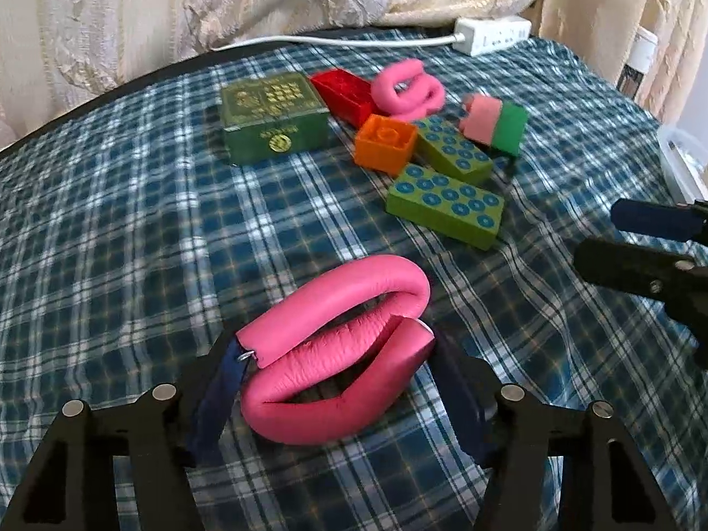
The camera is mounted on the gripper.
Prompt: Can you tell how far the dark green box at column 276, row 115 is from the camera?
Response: 192 mm

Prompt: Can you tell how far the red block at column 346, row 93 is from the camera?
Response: 230 mm

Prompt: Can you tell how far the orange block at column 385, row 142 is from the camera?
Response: 192 mm

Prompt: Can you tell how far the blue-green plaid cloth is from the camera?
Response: 162 mm

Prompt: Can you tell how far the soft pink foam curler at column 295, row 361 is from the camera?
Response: 105 mm

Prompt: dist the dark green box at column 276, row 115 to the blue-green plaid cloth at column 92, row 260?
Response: 144 mm

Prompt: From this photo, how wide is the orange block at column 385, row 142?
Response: 34 mm

